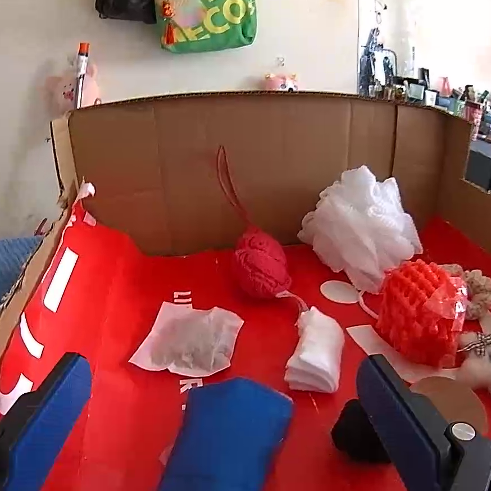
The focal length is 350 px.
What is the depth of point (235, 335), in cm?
21.0
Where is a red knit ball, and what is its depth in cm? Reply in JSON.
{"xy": [260, 268], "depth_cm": 23.1}
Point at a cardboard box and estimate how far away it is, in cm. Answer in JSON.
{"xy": [258, 166], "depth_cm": 27.5}
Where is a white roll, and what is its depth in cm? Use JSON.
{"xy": [314, 358], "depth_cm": 16.3}
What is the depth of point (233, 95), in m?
0.24
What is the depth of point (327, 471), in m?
0.13
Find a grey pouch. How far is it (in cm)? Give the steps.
Pixel: (188, 344)
Edges: (149, 332), (234, 348)
Size in the image = √((234 − 149)² + (348 − 332)²) = 86 px
True size ≈ 5.3 cm
Depth = focal length × true size ÷ size in the image = 350 × 5.3 ÷ 86 = 21.6 cm
